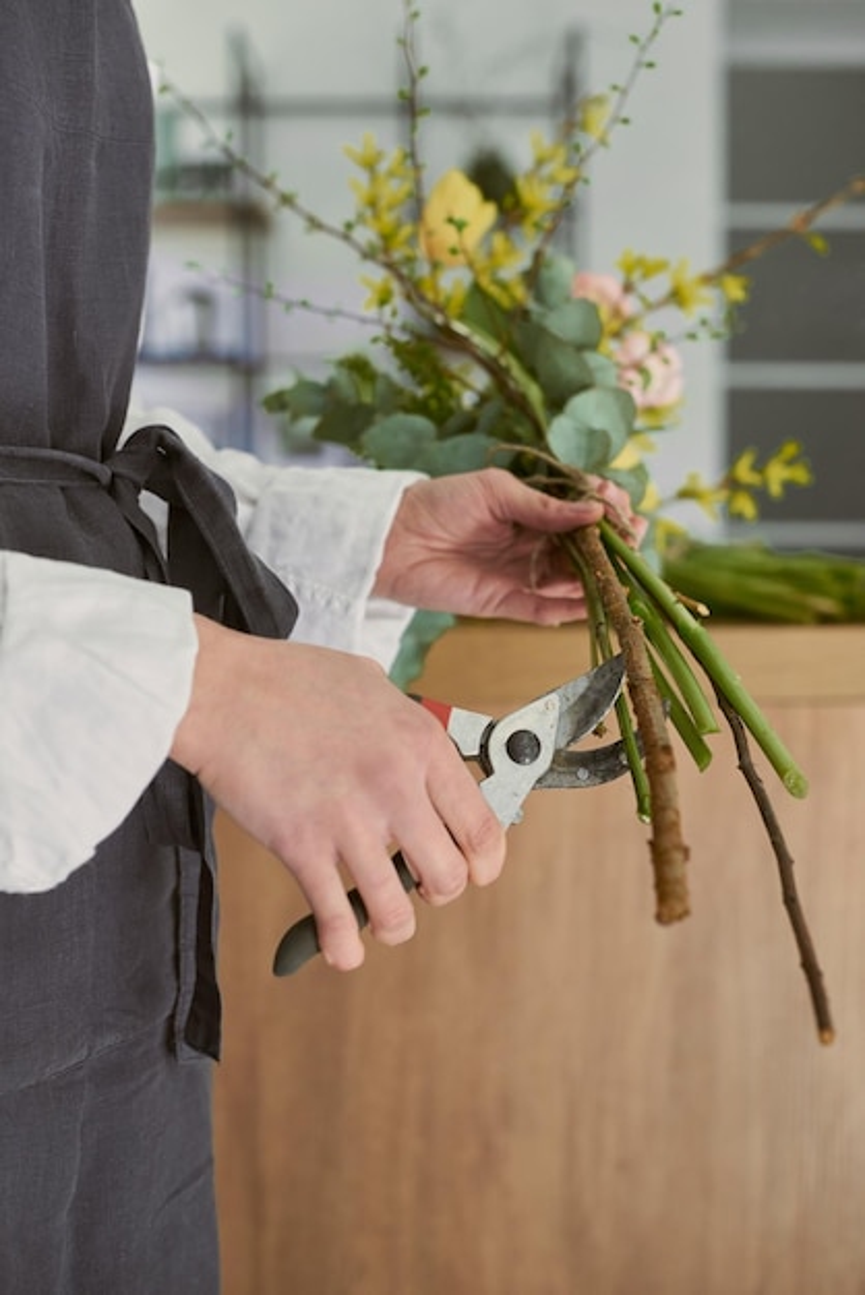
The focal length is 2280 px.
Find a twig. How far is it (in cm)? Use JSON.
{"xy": [648, 733], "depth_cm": 91.5}
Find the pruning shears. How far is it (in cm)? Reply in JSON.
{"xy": [510, 768], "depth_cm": 102.1}
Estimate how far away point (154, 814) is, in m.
1.052
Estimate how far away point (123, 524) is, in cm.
108.1
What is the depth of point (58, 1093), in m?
1.056
